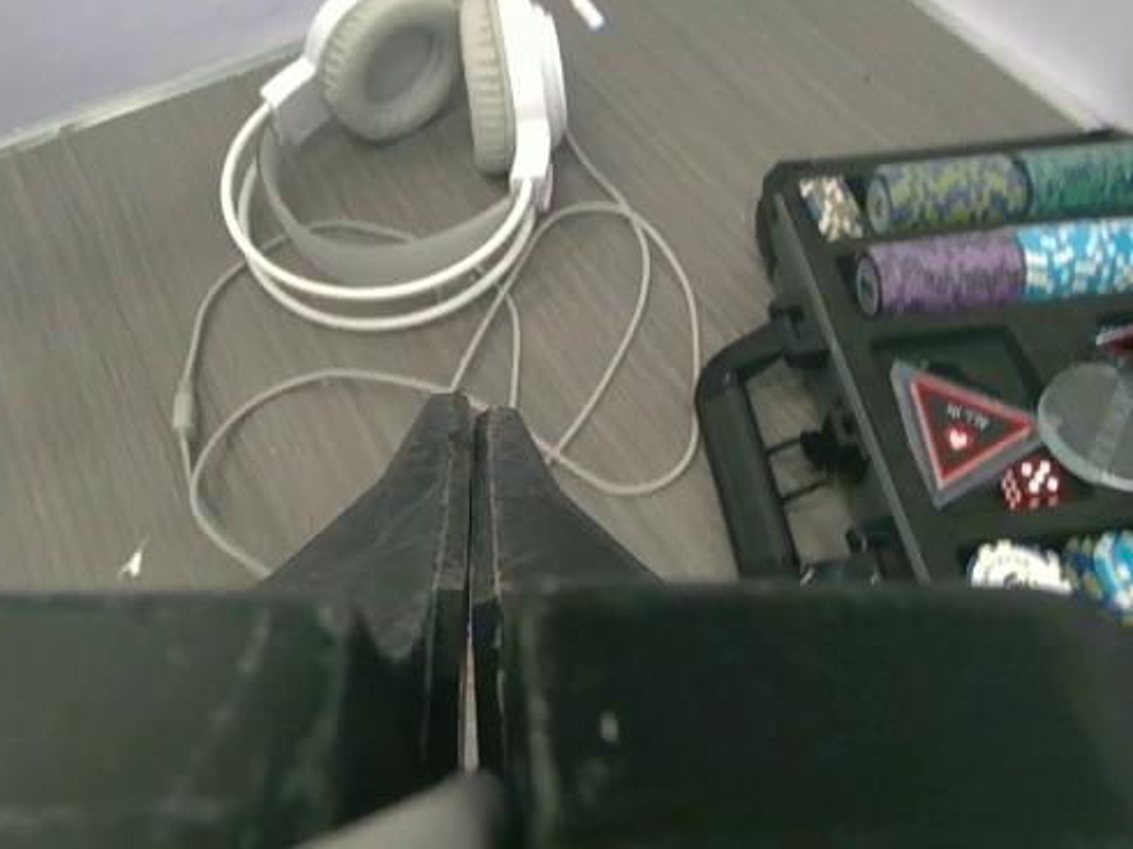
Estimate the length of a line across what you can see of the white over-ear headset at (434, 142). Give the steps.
Actual size ≈ 17.8 cm
Edge pixels: (291, 64), (549, 205)
Size in pixels = √((549 − 291)² + (205 − 64)²) = 294 px
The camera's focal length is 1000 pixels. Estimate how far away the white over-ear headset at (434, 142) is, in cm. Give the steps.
Distance = focal length × actual size / size in pixels = 1000 × 17.8 / 294 = 60.5 cm
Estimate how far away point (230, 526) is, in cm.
47.7
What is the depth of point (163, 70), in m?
0.760
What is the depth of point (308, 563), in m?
0.091
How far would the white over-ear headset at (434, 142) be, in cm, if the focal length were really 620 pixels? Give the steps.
Distance = focal length × actual size / size in pixels = 620 × 17.8 / 294 = 37.5 cm
